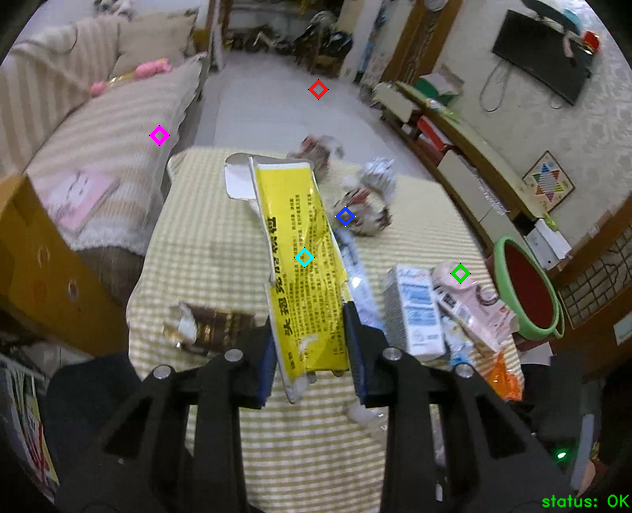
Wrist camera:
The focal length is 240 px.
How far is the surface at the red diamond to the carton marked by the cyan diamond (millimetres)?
It comes to 2592 millimetres.
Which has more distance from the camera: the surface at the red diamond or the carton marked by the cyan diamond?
The surface at the red diamond is further.
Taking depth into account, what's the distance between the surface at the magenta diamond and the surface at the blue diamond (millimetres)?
It comes to 556 millimetres.
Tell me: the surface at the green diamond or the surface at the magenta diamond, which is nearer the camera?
The surface at the green diamond is the nearer one.
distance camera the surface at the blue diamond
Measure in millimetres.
Somewhere near 318 millimetres.
